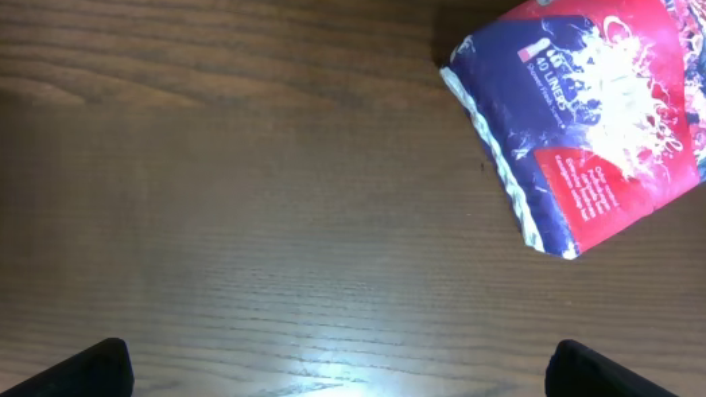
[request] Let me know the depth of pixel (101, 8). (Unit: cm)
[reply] 27.0 cm
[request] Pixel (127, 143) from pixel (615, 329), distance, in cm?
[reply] 34.0 cm
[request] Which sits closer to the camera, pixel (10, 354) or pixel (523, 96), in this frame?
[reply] pixel (523, 96)
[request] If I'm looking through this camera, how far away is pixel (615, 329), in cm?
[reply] 29.1 cm
